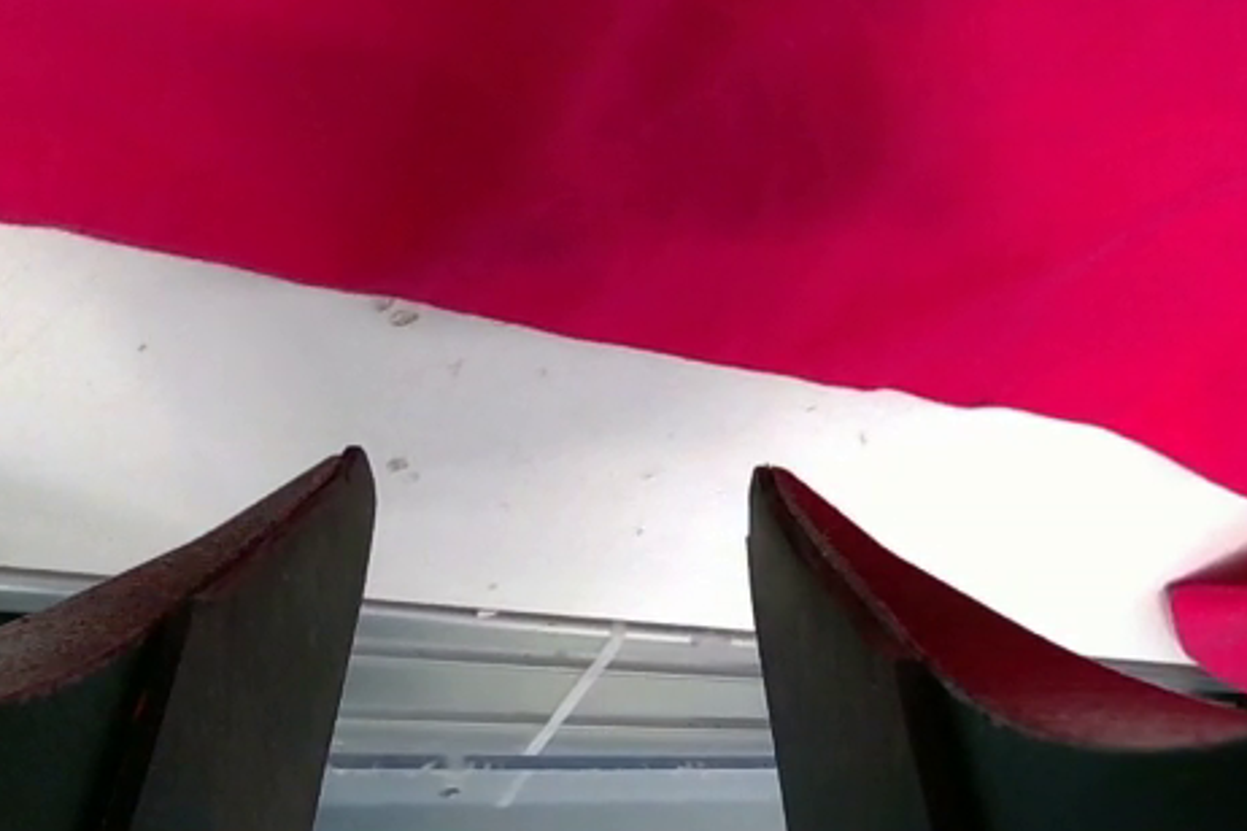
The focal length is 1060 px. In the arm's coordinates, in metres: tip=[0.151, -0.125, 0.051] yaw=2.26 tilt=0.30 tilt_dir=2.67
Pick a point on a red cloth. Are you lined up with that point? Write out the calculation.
Red cloth: pixel (954, 55)
Spot straight below the gripper: (493, 281)
Offset right in the picture ≈ 0.077 m
Offset up in the picture ≈ 0.034 m
Picture right, in the arm's axes = (cos(yaw), sin(yaw)) = (cos(2.26), sin(2.26)) = (-0.636, 0.772)
Picture up, in the arm's axes = (-sin(yaw), cos(yaw)) = (-0.772, -0.636)
Move = offset right × picture right + offset up × picture up = 0.077 × (-0.636, 0.772) + 0.034 × (-0.772, -0.636) = (-0.075, 0.038) m
New position = tip + move = (0.151, -0.125) + (-0.075, 0.038) = (0.076, -0.087) m
Distance to move = √((-0.075)² + 0.038²) = 0.084 m
Lined up (within 0.02 m)? 0.084 ≥ 0.02, so no
